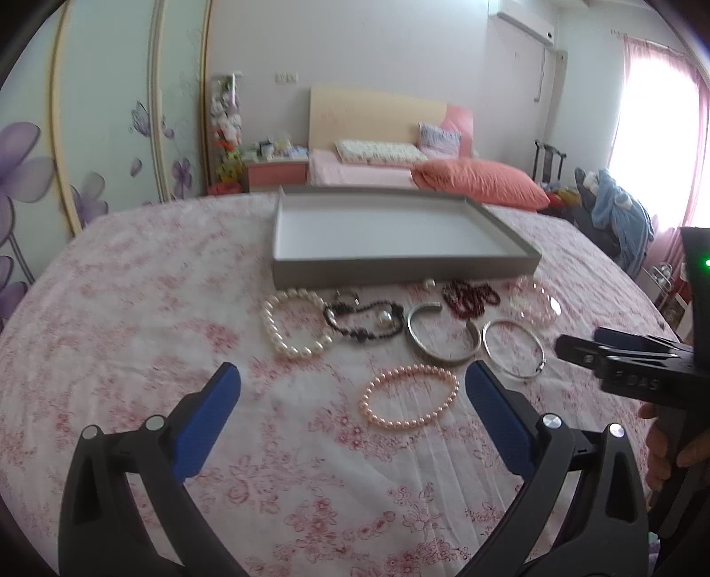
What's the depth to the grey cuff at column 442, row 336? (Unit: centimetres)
22.0 cm.
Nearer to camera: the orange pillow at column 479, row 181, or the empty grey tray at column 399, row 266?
The empty grey tray.
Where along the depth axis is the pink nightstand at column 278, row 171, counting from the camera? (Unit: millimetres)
1791 mm.
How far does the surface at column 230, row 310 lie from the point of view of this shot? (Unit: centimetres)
22.2 cm.
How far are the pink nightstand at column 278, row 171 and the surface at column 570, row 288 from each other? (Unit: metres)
1.919 m.
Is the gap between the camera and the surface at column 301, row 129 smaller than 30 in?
No.
